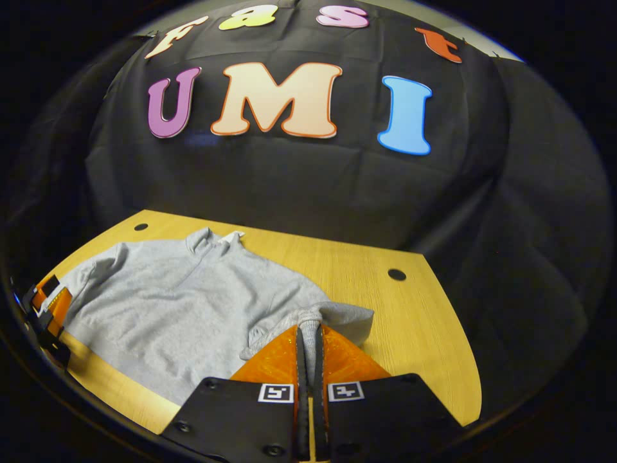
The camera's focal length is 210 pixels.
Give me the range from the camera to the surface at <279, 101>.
0.466 metres

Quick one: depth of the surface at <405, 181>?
0.547 metres

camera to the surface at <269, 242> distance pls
0.641 metres

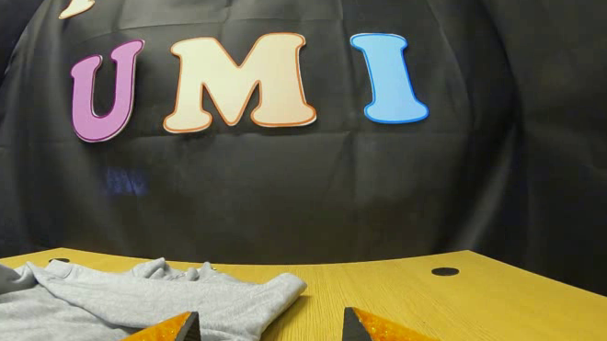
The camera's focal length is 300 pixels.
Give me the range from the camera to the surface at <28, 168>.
0.654 metres

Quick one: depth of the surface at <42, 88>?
0.670 metres

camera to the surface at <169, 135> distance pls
0.671 metres

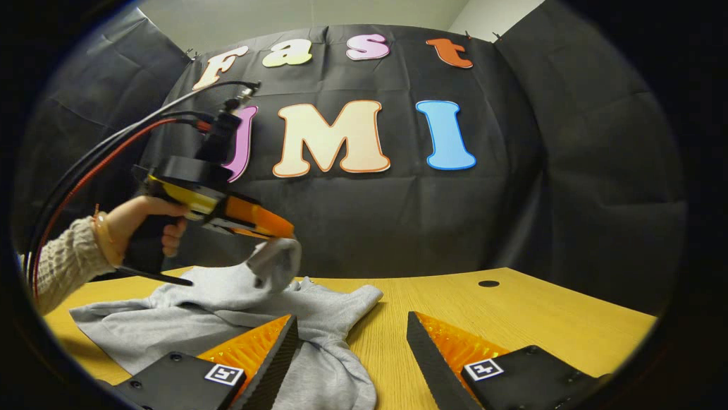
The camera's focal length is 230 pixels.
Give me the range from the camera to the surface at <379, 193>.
0.671 metres

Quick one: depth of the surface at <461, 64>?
0.712 metres

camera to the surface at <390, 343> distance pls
0.268 metres

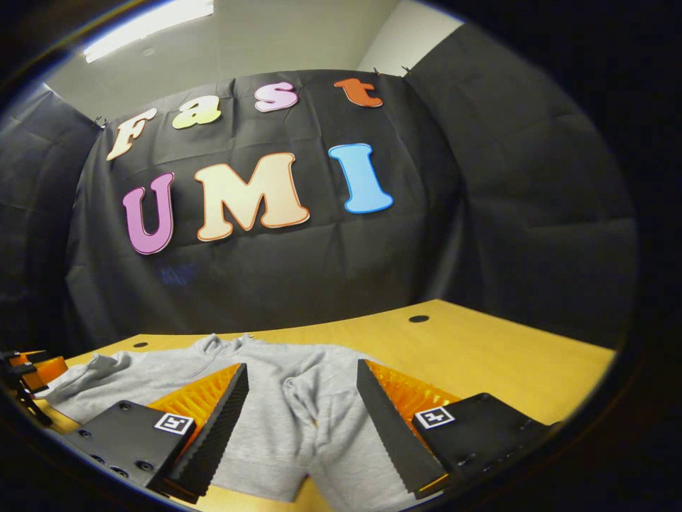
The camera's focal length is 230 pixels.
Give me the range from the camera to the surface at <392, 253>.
0.723 metres

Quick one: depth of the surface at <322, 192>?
0.704 metres

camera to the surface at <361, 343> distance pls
0.493 metres

